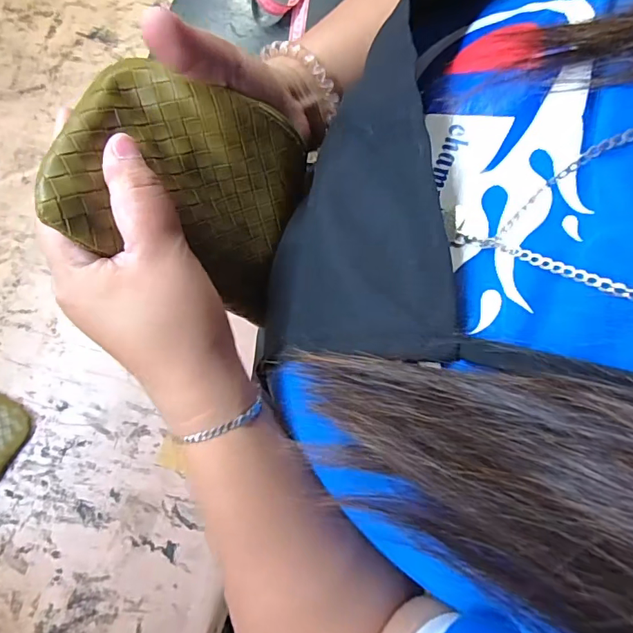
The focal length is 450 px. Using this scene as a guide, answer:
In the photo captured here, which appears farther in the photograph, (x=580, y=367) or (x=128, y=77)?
(x=128, y=77)

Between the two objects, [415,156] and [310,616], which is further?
[310,616]

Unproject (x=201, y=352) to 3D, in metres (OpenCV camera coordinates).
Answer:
(-0.053, 0.014, 0.195)

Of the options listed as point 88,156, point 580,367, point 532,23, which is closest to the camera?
point 580,367

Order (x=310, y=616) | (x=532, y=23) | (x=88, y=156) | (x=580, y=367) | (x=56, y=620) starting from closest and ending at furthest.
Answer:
(x=580, y=367) → (x=88, y=156) → (x=532, y=23) → (x=310, y=616) → (x=56, y=620)

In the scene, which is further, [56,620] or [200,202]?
[56,620]

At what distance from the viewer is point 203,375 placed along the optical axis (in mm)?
197

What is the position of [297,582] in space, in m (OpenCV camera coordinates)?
(-0.013, 0.118, 0.225)

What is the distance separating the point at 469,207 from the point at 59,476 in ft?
1.628

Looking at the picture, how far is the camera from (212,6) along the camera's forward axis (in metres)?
0.502

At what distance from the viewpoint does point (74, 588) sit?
47.3cm

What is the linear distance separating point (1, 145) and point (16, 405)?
0.314 m

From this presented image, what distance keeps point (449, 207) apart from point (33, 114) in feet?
1.747

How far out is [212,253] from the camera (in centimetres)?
22.5

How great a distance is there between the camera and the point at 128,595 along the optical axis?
486 millimetres

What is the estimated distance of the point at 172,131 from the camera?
205 mm

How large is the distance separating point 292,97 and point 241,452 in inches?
7.89

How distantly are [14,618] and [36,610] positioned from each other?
0.023m

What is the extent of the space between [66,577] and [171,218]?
0.474 meters

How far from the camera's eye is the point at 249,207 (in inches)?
9.44

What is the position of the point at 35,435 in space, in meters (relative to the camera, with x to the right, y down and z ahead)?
(-0.316, 0.131, 0.469)

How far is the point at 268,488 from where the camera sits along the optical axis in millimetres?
218

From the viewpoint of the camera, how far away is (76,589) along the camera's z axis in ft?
1.555
